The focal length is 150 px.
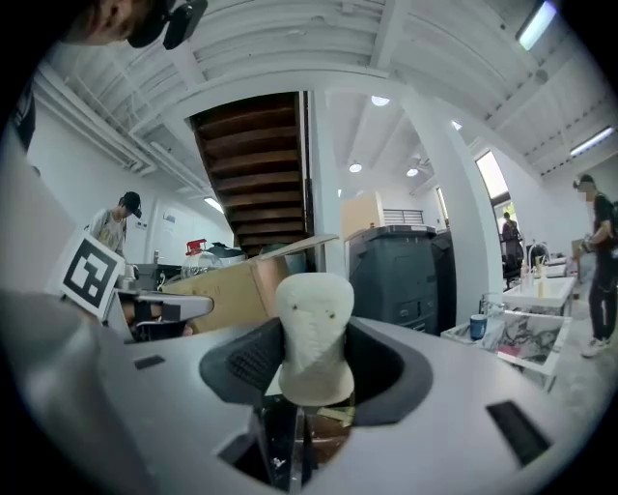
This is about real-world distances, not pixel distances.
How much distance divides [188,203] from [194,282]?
130.45 inches

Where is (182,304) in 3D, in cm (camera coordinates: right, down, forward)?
(-15.8, 7.1, 13.4)

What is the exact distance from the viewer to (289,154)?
1.577 metres

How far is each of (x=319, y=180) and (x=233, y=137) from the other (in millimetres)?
1404

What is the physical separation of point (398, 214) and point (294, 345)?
6366 millimetres

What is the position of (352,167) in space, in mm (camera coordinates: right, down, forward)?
(1390, -2775, 4753)

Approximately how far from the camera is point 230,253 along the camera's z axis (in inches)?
58.38

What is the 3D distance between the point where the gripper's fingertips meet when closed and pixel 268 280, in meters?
0.419

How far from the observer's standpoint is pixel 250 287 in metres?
0.432

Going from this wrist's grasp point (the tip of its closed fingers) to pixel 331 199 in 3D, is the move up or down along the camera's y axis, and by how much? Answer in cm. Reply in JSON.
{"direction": "up", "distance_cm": 29.7}

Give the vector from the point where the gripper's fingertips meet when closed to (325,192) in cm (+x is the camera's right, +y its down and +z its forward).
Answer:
(7.2, -33.8, 65.4)

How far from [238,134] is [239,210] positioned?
1095mm

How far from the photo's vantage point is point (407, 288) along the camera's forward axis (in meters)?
0.727

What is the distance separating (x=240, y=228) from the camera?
2.309 meters

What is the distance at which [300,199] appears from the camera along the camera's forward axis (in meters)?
1.985

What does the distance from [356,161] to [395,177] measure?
188.8cm

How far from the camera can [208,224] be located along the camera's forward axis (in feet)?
10.424

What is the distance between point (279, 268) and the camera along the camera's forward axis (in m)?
0.635

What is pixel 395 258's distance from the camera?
756 millimetres

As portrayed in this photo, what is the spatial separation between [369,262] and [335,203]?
1.268 ft

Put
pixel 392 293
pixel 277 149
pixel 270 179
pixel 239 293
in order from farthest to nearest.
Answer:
pixel 270 179, pixel 277 149, pixel 392 293, pixel 239 293

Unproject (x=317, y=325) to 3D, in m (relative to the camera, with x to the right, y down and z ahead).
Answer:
(0.002, 0.054, 0.092)

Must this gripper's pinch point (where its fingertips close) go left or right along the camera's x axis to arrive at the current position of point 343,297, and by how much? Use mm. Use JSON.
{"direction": "right", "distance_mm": 28}

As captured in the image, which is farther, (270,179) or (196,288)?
(270,179)

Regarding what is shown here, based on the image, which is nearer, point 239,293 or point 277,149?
point 239,293

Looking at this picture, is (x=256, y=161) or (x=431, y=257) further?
(x=256, y=161)

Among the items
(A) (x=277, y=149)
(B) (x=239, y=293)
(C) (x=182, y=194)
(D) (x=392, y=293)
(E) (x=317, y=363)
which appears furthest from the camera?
(C) (x=182, y=194)
